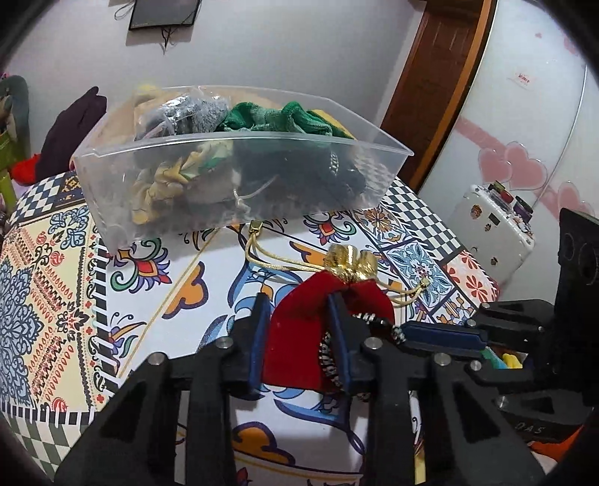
Quick one: the surface at (404, 82) or the small white case, which is farther out from the camera? the surface at (404, 82)
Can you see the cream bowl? no
Now find how far the surface at (109, 321) is from the surface at (268, 153). 13.8cm
